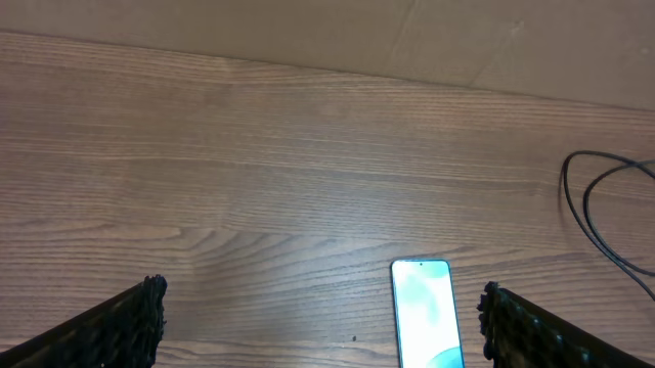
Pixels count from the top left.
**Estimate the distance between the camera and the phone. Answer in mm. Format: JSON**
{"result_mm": 402}

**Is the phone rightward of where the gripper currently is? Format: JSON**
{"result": true}

